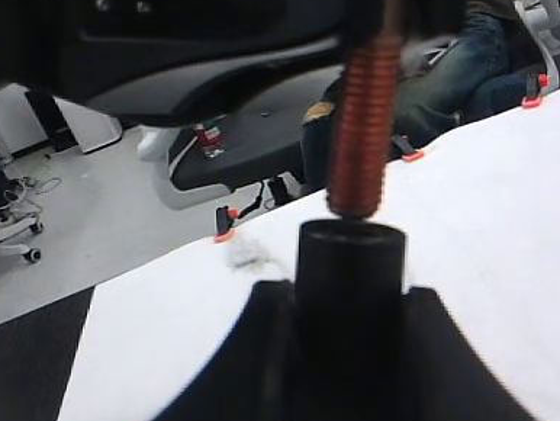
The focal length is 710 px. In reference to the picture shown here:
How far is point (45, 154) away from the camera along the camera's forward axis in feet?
15.545

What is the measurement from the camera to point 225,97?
15.5cm

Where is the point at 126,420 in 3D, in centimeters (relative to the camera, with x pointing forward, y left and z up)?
(49.0, 9.9, -13.6)

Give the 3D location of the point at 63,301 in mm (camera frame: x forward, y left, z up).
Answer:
(715, 207, -86)

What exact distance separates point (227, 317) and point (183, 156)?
156.8 cm

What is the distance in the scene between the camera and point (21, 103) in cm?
450.7

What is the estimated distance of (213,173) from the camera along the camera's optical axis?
1.893 metres

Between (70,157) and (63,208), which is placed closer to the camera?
(63,208)

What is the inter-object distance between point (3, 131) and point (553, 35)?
11.900 feet

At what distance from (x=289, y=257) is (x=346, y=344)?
0.489 metres

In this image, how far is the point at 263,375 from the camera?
0.090 meters

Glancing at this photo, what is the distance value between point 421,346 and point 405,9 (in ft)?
0.155

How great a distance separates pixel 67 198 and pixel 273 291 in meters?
3.803

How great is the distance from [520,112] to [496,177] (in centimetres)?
12.8

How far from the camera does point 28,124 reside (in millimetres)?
4548

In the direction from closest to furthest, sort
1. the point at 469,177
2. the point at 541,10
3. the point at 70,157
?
the point at 469,177, the point at 541,10, the point at 70,157

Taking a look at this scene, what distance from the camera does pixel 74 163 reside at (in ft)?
14.432

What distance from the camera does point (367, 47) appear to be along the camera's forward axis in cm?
10.1

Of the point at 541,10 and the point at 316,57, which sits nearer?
the point at 316,57

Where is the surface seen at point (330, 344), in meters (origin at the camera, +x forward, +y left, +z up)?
(0.107, -0.007, -0.020)

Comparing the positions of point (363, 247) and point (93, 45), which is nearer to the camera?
point (363, 247)

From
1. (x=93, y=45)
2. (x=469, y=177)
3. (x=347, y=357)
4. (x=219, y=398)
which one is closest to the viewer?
(x=219, y=398)

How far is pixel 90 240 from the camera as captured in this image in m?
3.021
